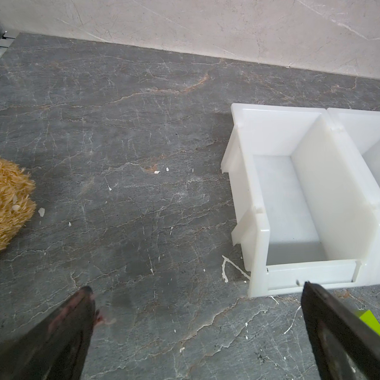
sideways offset the bins at pixel (x=334, y=196) vs gripper
Answer in centimeters. Use signs: + is right. -> 14.6
Estimate depth: the bins at pixel (x=334, y=196). Answer in centimeters. -> 23.2
